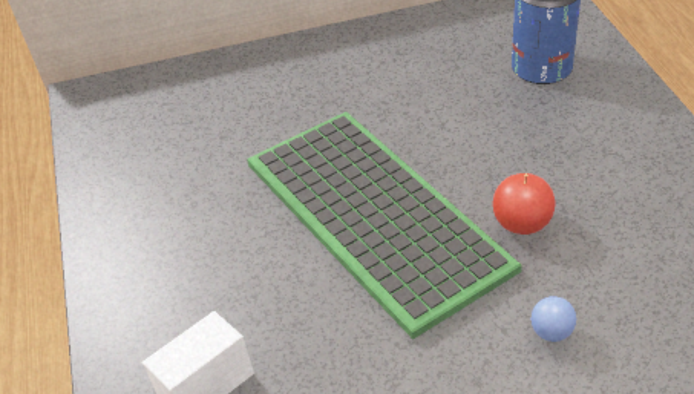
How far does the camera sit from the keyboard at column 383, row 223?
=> Its depth is about 864 mm.
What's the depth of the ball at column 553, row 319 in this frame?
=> 734 mm, roughly.
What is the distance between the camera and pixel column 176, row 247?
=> Estimated at 890 mm.
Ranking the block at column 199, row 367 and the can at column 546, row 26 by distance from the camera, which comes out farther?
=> The can sits farther back.
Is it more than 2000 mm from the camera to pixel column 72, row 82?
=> No.
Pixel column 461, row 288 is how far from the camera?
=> Looks like 797 mm.
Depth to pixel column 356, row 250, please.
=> I'd estimate 840 mm.
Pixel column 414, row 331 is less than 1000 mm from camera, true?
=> Yes.
